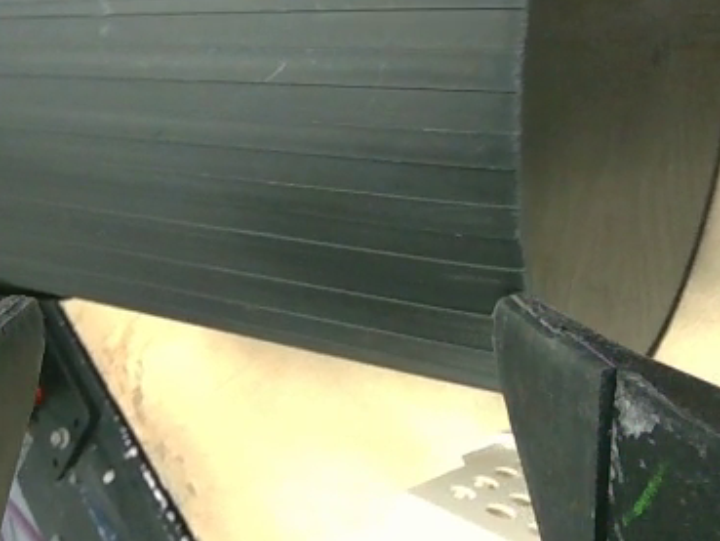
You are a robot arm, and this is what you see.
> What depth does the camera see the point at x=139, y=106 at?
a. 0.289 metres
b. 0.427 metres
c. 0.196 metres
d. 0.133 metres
c
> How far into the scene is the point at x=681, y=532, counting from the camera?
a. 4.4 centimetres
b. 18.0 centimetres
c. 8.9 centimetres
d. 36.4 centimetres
c
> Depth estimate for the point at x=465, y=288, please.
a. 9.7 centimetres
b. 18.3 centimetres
b
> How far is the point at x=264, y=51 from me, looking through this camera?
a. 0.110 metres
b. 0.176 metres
b
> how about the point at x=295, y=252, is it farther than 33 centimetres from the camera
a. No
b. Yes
a
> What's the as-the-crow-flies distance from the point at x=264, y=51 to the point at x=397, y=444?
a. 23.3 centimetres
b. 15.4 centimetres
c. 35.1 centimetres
a
